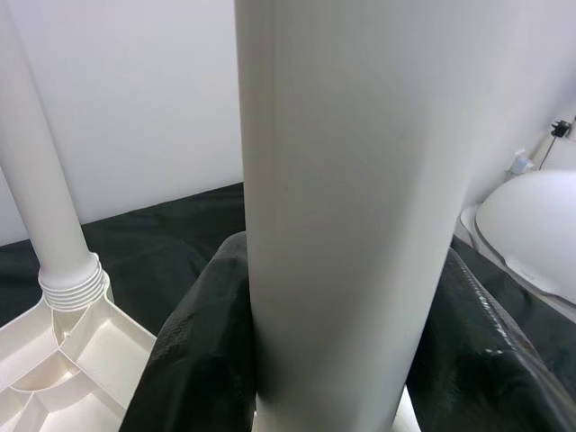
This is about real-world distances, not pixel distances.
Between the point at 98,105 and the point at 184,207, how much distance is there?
0.175 metres

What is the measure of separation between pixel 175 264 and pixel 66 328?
0.133 meters

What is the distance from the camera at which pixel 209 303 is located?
63 millimetres

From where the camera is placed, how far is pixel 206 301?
0.208 ft

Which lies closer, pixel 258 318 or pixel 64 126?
pixel 258 318

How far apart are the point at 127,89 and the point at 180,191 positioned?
6.11 inches

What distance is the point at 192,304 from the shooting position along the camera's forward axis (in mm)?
63

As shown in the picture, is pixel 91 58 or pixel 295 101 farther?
pixel 91 58

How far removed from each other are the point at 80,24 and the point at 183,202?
0.246 metres

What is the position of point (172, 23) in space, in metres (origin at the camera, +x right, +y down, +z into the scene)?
(-0.130, -0.211, 0.395)

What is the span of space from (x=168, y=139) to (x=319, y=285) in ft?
1.461

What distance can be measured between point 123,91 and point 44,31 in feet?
0.277

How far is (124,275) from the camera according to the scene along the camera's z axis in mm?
404

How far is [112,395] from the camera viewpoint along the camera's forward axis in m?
0.300

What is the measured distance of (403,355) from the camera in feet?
0.203

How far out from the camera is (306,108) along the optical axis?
0.179 ft

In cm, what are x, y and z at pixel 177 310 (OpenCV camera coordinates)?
(-2.0, 1.6, 6.4)

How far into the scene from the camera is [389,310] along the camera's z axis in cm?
5.7

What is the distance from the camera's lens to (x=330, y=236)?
0.177ft

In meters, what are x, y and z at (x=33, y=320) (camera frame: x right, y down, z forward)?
(-0.218, 0.087, 0.307)

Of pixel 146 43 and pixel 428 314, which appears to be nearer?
pixel 428 314
